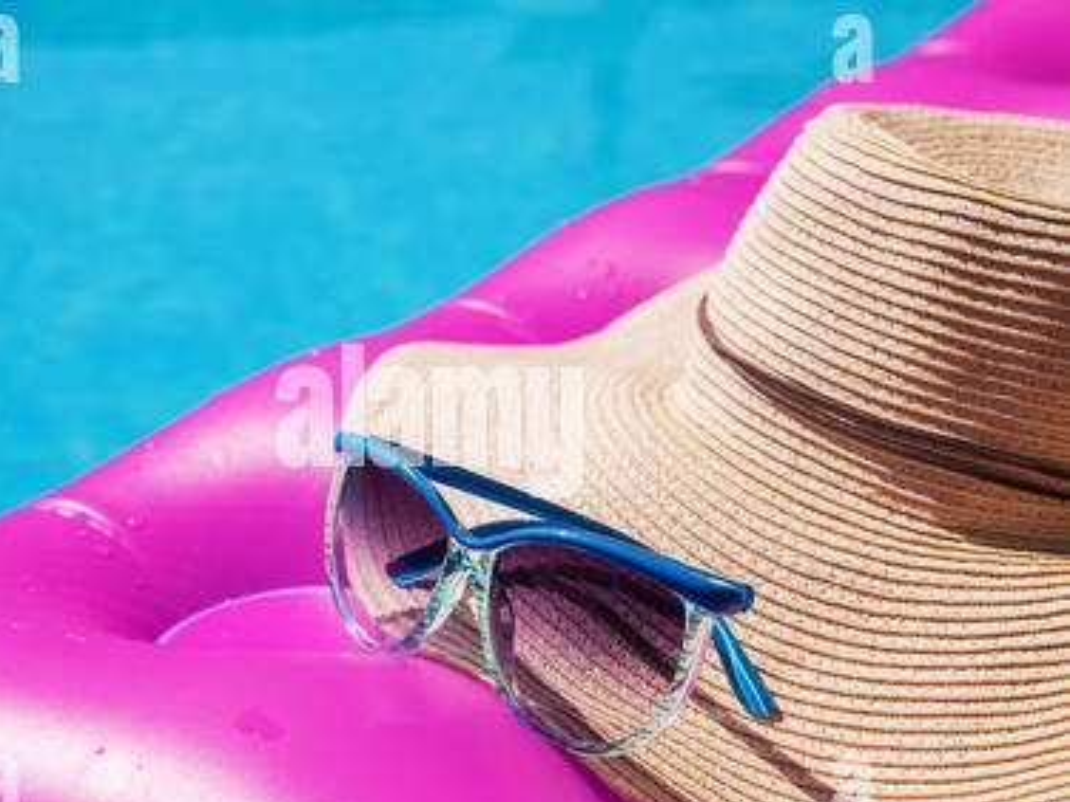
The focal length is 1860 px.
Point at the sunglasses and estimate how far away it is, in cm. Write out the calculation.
Position in the image: (530, 598)
Edge pixels: (331, 507), (769, 712)
Apparent span = √((769 - 331)² + (712 - 507)²) = 484 px
Physical span ≈ 14.7 cm
Depth = focal length · physical span / apparent span = 1860 · 14.7 / 484 = 56.5 cm
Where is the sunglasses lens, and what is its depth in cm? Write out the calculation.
Position in the image: (584, 644)
Edge pixels: (507, 550), (650, 720)
Apparent span = √((650 - 507)² + (720 - 550)²) = 222 px
Physical span ≈ 6.7 cm
Depth = focal length · physical span / apparent span = 1860 · 6.7 / 222 = 56.1 cm
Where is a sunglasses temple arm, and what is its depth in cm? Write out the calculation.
Position in the image: (741, 672)
Edge pixels: (715, 615), (764, 715)
Apparent span = √((764 - 715)² + (715 - 615)²) = 111 px
Physical span ≈ 3.3 cm
Depth = focal length · physical span / apparent span = 1860 · 3.3 / 111 = 55.3 cm
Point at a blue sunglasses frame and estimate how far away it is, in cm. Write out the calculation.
Position in the image: (539, 530)
Edge pixels: (334, 484), (772, 701)
Apparent span = √((772 - 334)² + (701 - 484)²) = 489 px
Physical span ≈ 14.2 cm
Depth = focal length · physical span / apparent span = 1860 · 14.2 / 489 = 54.0 cm
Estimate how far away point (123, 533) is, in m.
0.715
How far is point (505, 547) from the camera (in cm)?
56.0
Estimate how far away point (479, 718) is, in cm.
58.6
